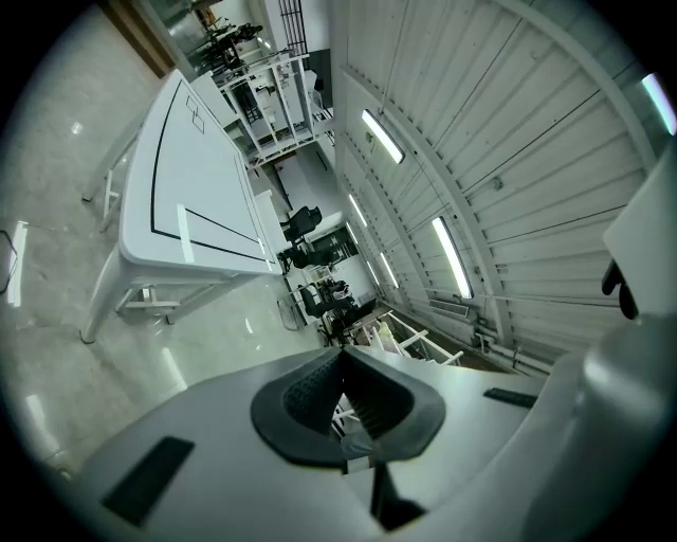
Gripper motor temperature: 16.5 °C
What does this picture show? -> It shows a fisheye view of a large indoor workspace with a white table, a shiny floor and a ribbed metal ceiling, with part of a gripper in the foreground.
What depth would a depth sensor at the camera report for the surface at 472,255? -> ~6.4 ft
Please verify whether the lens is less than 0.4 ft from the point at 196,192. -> no
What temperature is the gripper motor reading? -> The gripper motor reads 16.5 °C.
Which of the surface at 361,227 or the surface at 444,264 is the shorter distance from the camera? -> the surface at 444,264
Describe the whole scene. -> The camera looks out at a tilt over a workshop-like room with a glossy pale floor and a ribbed ceiling with long bright lights. A white table with black lines on its top stands on the left, with dark chairs and white frames farther back. Grey gripper parts with dark pads fill the bottom of the view.
